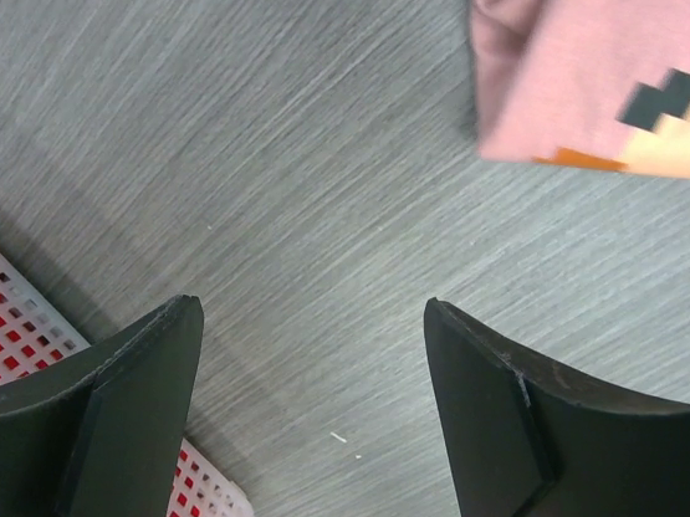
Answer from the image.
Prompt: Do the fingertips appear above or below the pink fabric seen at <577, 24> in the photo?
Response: In the photo, the fingertips are below the pink fabric seen at <577, 24>.

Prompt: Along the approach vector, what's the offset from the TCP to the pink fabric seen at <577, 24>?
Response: 0.087 meters.

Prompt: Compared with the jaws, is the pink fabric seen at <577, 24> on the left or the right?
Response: Right, that's it.

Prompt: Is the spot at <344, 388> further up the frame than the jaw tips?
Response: No.

